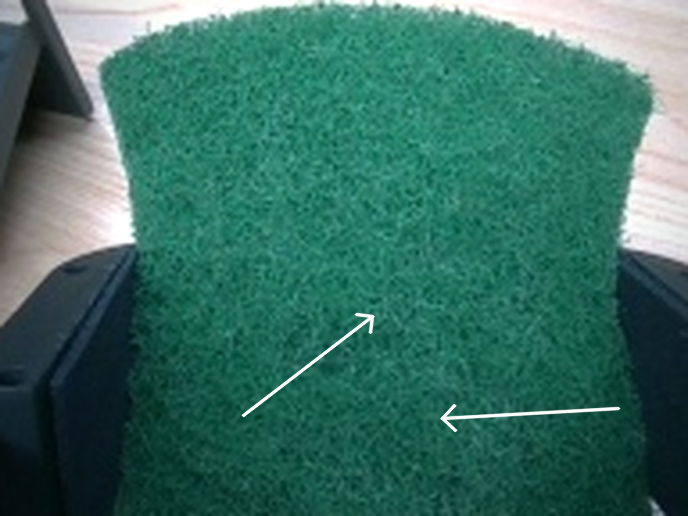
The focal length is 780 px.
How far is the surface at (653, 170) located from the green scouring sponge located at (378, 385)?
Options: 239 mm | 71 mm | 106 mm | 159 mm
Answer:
159 mm
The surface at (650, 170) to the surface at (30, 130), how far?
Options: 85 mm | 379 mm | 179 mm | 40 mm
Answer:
179 mm
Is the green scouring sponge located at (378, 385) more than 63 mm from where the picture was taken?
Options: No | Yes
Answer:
Yes
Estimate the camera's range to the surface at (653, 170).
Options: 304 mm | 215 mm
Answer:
215 mm
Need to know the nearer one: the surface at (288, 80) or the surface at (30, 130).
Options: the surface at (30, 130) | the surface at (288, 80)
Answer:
the surface at (288, 80)
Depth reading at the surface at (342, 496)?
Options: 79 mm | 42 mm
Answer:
79 mm
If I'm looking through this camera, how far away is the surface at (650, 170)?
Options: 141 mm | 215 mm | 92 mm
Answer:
215 mm
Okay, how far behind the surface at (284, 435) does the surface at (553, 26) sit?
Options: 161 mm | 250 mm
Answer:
161 mm
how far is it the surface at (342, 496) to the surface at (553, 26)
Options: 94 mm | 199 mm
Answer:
199 mm
